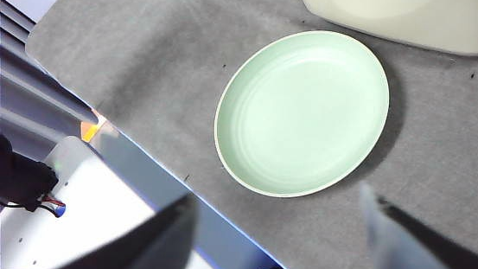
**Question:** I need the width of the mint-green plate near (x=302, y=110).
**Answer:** 19.6 cm.

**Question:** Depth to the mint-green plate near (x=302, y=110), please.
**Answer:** 43.6 cm.

